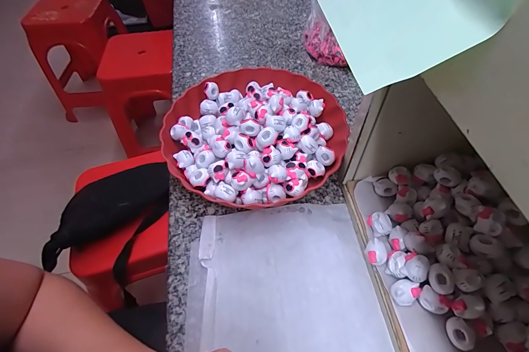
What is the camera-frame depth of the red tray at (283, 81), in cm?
40.1
